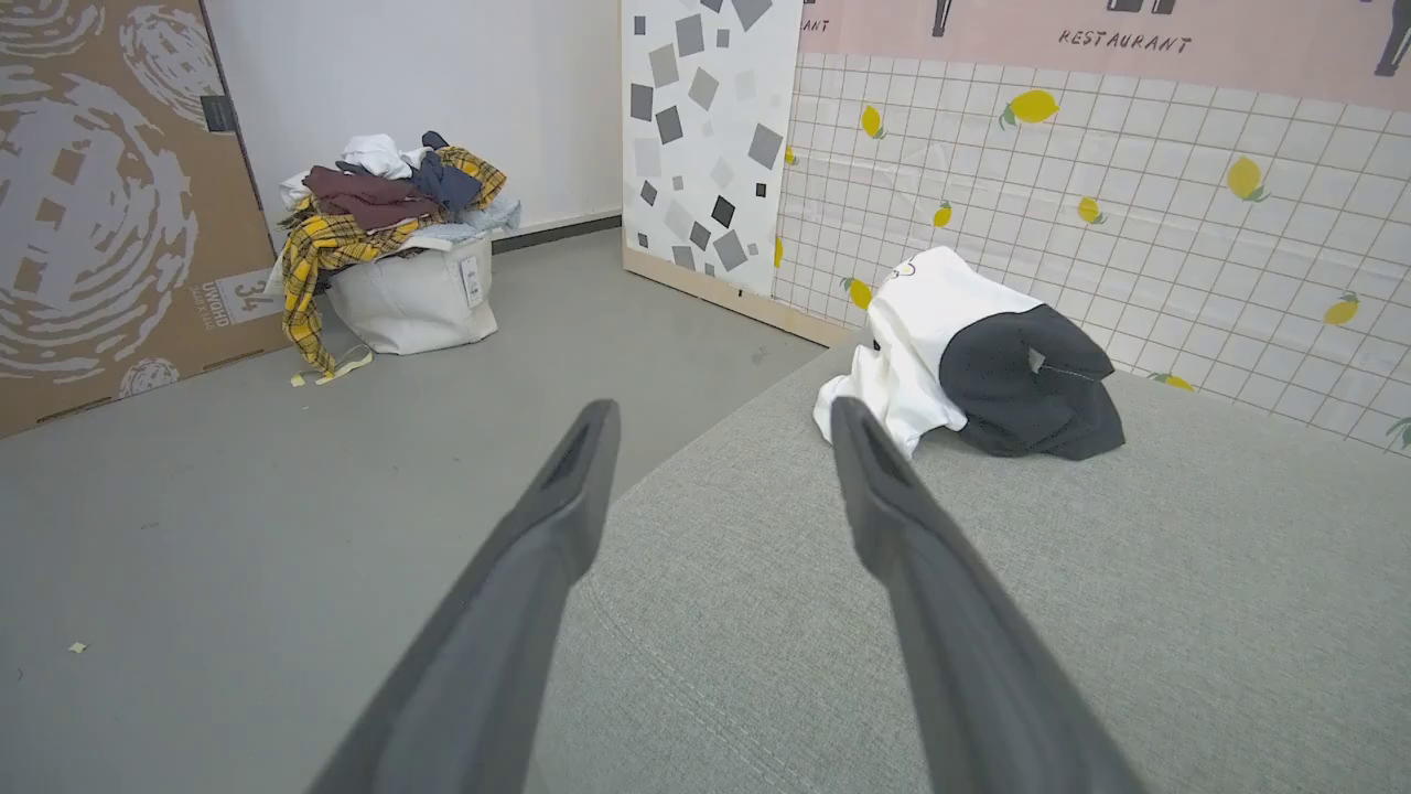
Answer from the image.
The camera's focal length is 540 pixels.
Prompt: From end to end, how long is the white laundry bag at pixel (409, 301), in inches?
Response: 13.6 inches

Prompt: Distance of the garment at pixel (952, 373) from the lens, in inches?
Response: 13.8 inches

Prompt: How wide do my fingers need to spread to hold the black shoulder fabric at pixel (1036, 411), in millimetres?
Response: 96 millimetres

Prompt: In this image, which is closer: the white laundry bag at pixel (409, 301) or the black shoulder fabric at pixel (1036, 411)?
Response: the black shoulder fabric

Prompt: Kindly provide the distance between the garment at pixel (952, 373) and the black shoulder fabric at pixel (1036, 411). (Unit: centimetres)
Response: 6.4 centimetres

